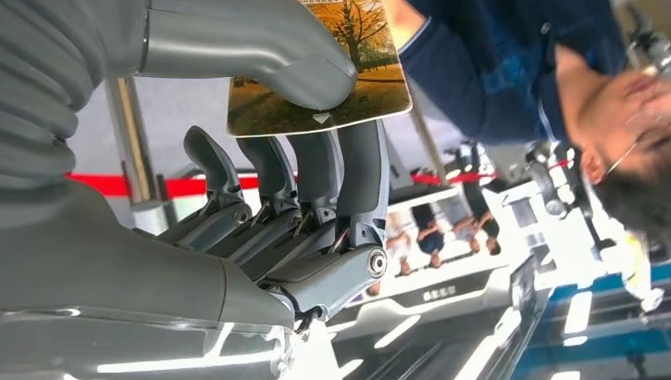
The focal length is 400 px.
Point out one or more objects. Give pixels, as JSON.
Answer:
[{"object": "card", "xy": [364, 94]}]

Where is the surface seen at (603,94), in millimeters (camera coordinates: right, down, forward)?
(352, -126, 505)

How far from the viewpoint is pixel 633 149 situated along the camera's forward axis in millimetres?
479

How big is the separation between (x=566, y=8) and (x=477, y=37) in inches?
5.66

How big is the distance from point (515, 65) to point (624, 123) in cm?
15.4

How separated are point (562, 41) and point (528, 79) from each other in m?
0.082

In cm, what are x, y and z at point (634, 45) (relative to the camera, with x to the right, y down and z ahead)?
(102.1, -49.1, 130.7)

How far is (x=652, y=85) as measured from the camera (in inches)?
18.59

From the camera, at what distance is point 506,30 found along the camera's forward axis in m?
0.546

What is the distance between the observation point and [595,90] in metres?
0.518

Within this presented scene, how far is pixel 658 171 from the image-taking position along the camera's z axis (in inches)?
18.15

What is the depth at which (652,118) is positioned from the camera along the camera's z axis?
1.522ft

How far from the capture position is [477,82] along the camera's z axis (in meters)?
0.543

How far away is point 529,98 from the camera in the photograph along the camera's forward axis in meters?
0.541
